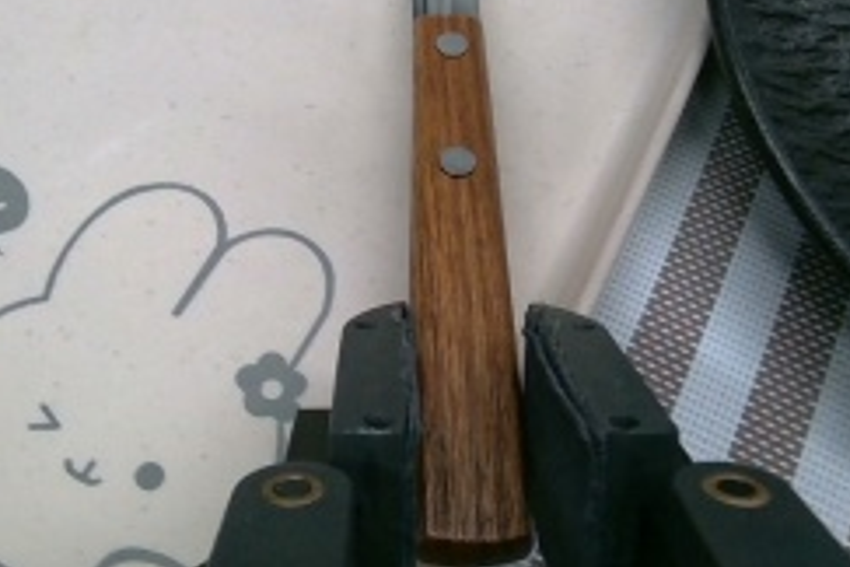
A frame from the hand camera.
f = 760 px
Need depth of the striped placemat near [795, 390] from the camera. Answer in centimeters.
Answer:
Its depth is about 13.4 centimeters.
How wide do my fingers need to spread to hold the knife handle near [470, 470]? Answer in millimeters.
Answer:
13 millimeters, roughly.
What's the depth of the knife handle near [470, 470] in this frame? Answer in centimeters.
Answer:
It's about 8.9 centimeters away.
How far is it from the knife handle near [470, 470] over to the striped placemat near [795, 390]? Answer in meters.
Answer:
Around 0.077 meters, point to point.
